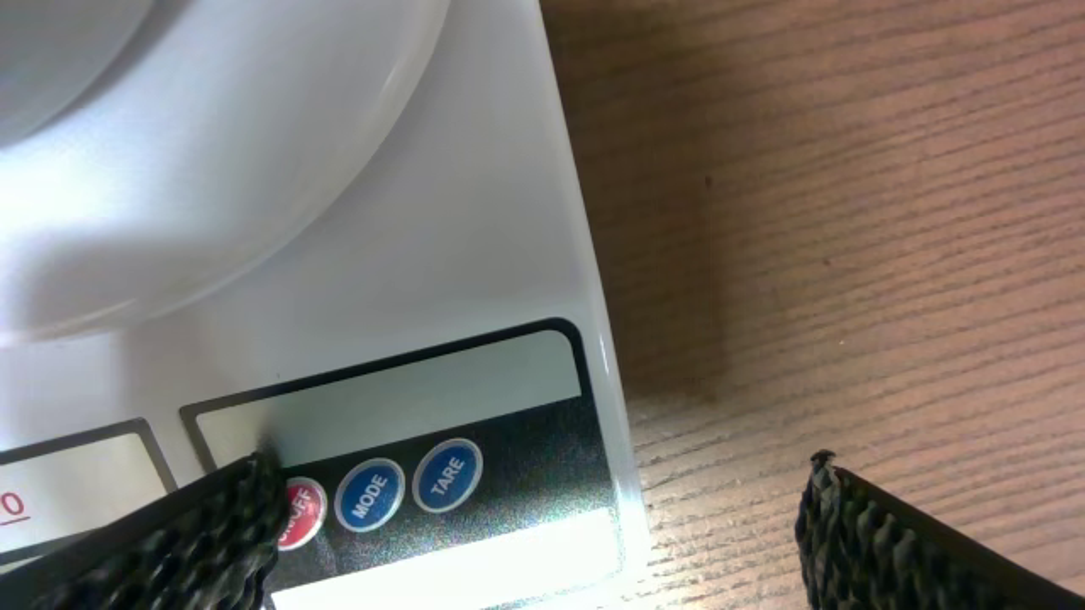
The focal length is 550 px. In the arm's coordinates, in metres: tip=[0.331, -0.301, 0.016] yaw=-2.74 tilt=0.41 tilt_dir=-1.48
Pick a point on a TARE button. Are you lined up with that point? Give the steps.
TARE button: pixel (450, 468)
Spot straight below the gripper: (538, 487)
Gap right in the image ≈ -0.016 m
Gap up in the image ≈ 0.003 m
Image right, in the arm's axes = (cos(yaw), sin(yaw)) = (cos(-2.74), sin(-2.74)) = (-0.920, -0.391)
Image up, in the arm's axes = (-sin(yaw), cos(yaw)) = (0.391, -0.920)
Move = gap right * image right + gap up * image up = -0.016 * (-0.920, -0.391) + 0.003 * (0.391, -0.920) = (0.016, 0.003) m
Goal = tip + move = (0.331, -0.301) + (0.016, 0.003) = (0.347, -0.298) m
Length of the move = sqrt(0.016^2 + 0.003^2) = 0.016 m
Lined up (within 0.02 m)? 0.016 < 0.02, so yes
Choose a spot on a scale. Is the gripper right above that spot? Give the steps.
Scale: pixel (400, 354)
Spot straight below the gripper: (538, 487)
Gap right in the image ≈ -0.024 m
Gap up in the image ≈ 0.024 m
Image right, in the arm's axes = (cos(yaw), sin(yaw)) = (cos(-2.74), sin(-2.74)) = (-0.920, -0.391)
Image up, in the arm's axes = (-sin(yaw), cos(yaw)) = (0.391, -0.920)
Move = gap right * image right + gap up * image up = -0.024 * (-0.920, -0.391) + 0.024 * (0.391, -0.920) = (0.031, -0.013) m
Goal = tip + move = (0.331, -0.301) + (0.031, -0.013) = (0.362, -0.314) m
Length of the move = sqrt(0.031^2 + (-0.013)^2) = 0.034 m
Lined up (within 0.02 m)? 0.034 >= 0.02, so no
